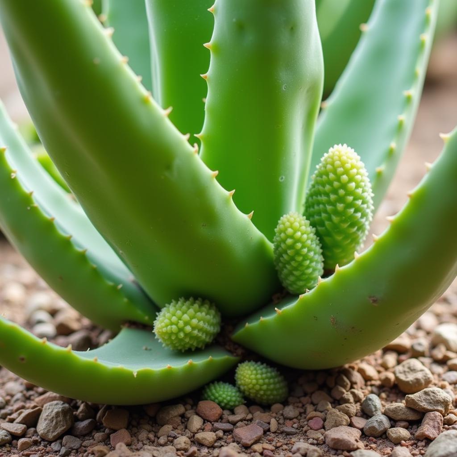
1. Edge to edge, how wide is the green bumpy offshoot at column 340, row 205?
Looks like 0.031 meters.
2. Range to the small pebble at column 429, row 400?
Roughly 0.434 meters.
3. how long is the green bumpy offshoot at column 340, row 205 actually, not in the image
I'd say 0.057 meters.
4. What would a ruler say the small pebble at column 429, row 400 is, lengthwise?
About 0.021 meters, I think.
